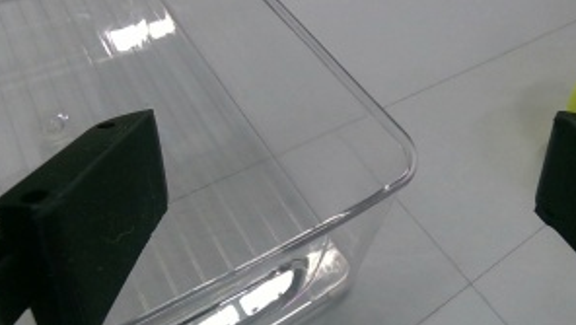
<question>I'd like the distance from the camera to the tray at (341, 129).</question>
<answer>Depth: 203 mm.</answer>
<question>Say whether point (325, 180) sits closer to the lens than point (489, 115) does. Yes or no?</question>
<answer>Yes</answer>
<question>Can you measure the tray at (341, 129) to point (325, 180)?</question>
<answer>I get 31 mm.</answer>
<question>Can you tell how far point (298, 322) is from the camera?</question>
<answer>Looks like 149 mm.</answer>
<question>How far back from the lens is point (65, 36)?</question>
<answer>Estimated at 236 mm.</answer>
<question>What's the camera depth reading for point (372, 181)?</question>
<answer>About 185 mm from the camera.</answer>
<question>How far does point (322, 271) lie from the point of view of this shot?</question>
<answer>That's 160 mm.</answer>
